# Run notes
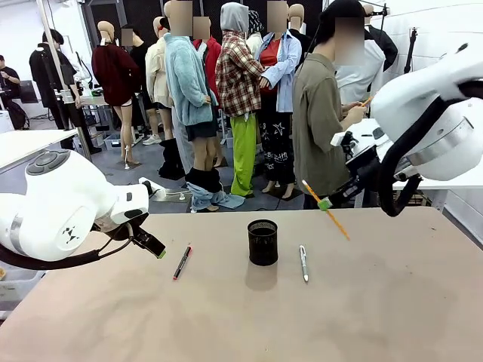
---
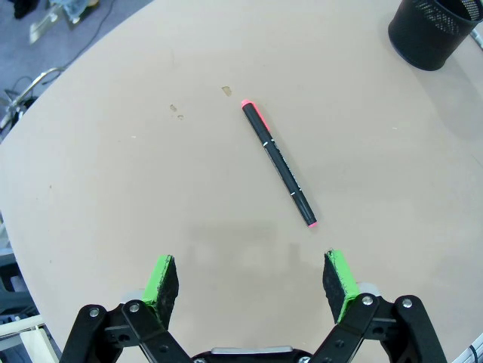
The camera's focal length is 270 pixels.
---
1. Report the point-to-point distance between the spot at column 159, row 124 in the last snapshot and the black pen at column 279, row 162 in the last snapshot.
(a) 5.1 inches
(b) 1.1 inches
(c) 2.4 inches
(a) 5.1 inches
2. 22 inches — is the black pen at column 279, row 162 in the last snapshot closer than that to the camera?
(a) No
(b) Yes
(b) Yes
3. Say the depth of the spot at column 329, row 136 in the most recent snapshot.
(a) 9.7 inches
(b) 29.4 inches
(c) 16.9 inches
(a) 9.7 inches
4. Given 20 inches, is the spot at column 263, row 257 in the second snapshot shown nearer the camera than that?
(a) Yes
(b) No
(a) Yes
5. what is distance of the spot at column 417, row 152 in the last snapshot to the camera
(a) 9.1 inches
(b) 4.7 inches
(a) 9.1 inches
